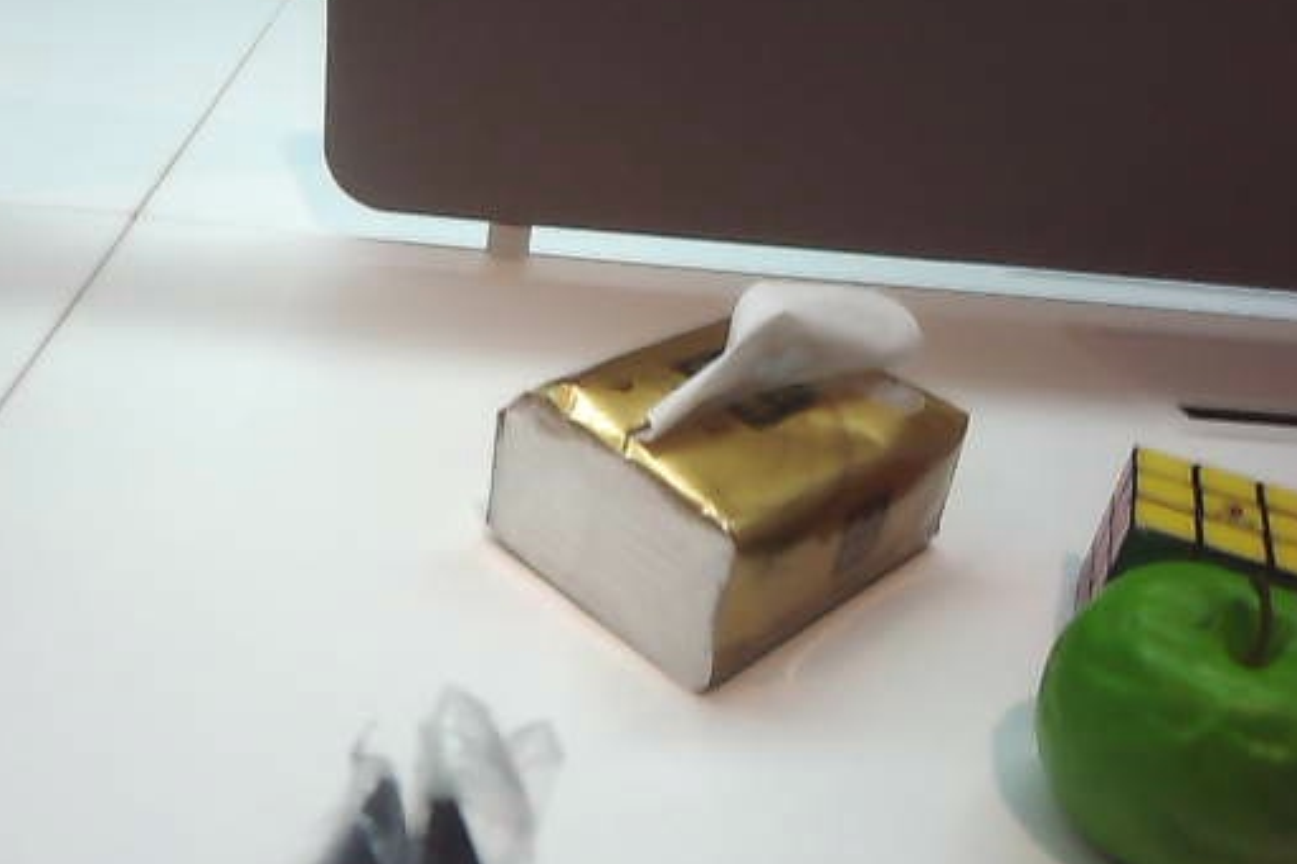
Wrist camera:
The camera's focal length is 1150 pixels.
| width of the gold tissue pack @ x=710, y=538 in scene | 133 mm. |
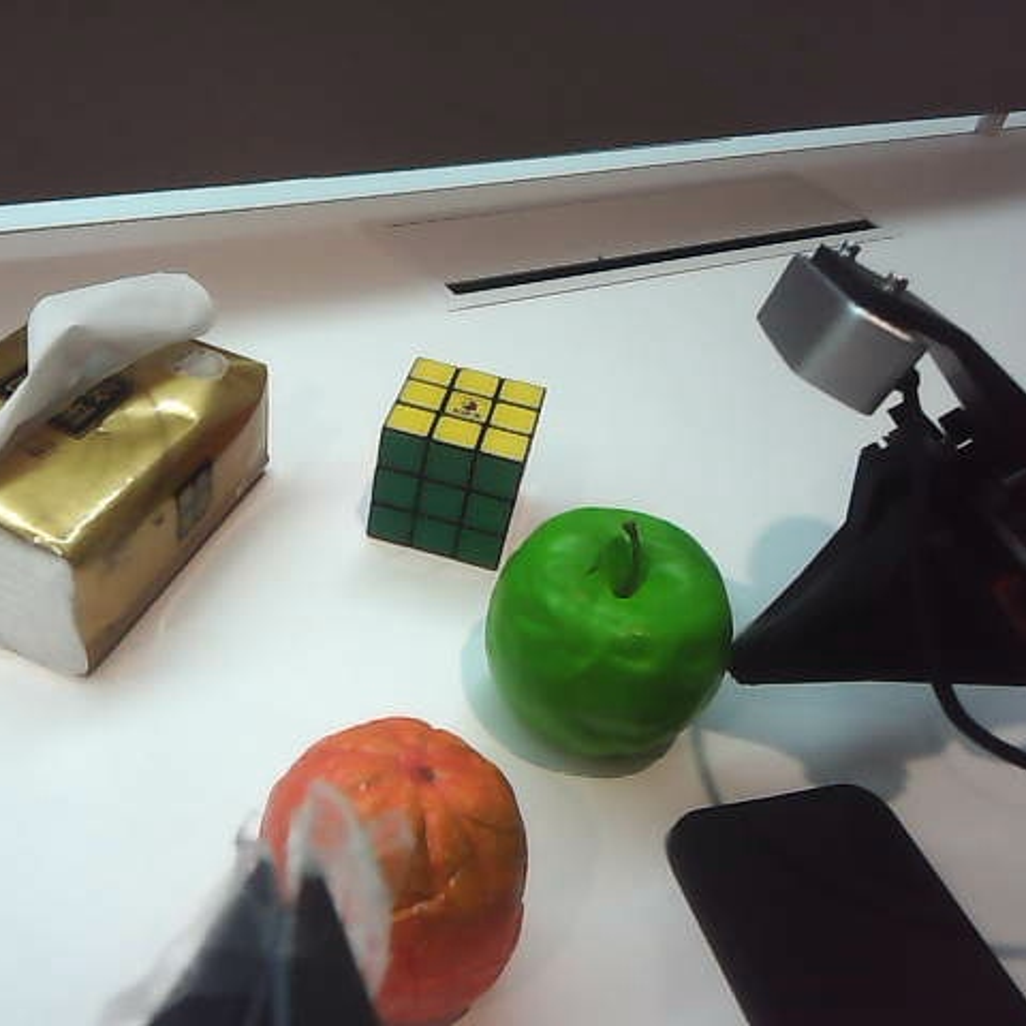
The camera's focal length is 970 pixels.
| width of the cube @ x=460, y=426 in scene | 55 mm. |
